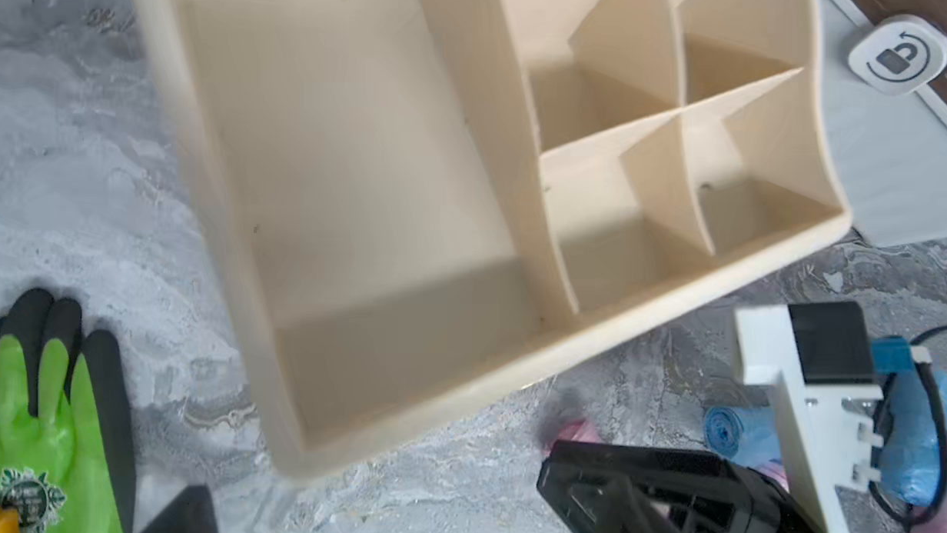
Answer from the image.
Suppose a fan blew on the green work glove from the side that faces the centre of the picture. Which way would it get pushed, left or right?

left

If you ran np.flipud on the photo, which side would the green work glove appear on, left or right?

left

